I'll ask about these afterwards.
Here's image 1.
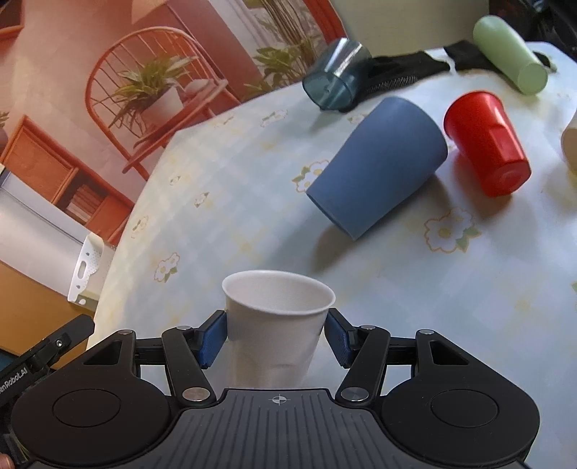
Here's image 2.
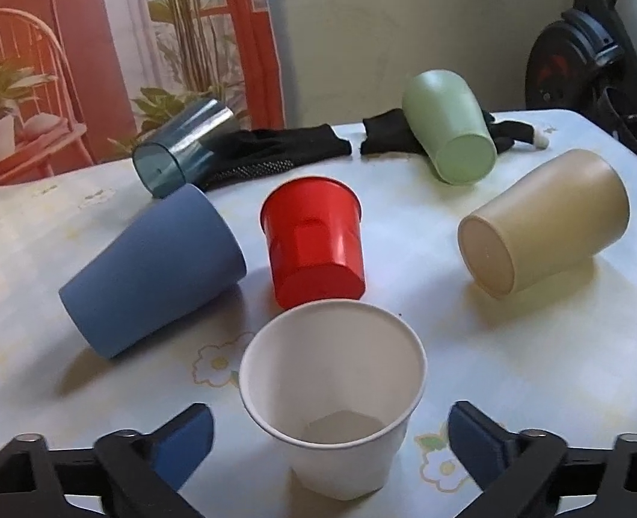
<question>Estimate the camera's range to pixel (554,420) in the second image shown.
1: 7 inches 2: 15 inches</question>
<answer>1</answer>
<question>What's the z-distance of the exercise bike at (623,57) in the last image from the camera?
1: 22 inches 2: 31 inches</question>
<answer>2</answer>
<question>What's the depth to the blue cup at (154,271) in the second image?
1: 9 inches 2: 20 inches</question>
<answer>1</answer>
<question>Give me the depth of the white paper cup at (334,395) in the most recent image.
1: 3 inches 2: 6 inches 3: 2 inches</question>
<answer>2</answer>
